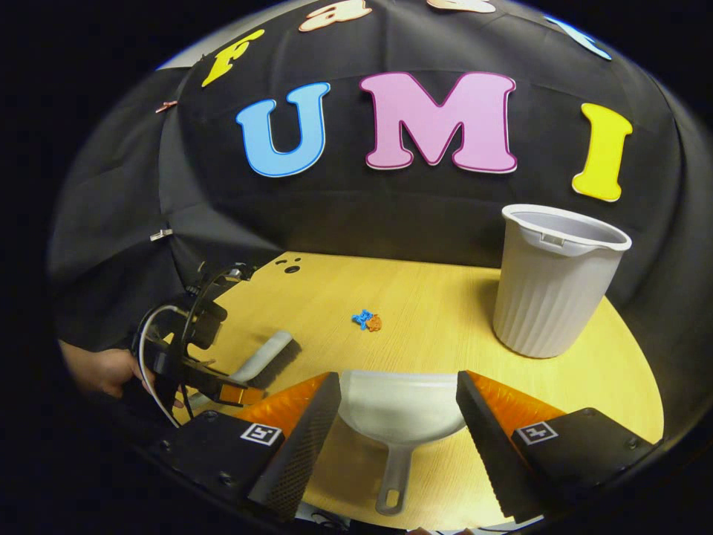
<question>How far away from the viewer does pixel (x=360, y=207) sit (cm)?</question>
<answer>60.4 cm</answer>
<question>Straight-line distance, pixel (x=427, y=219) to pixel (x=458, y=164) (cm)?</question>
<answer>17.6 cm</answer>
<question>Compute the depth of pixel (x=458, y=164) in camera coordinates. Report lengths in cm.</question>
<answer>44.3 cm</answer>
<question>Which of these is closer to the viewer: pixel (x=488, y=337) or pixel (x=427, y=219)?</question>
<answer>pixel (x=488, y=337)</answer>
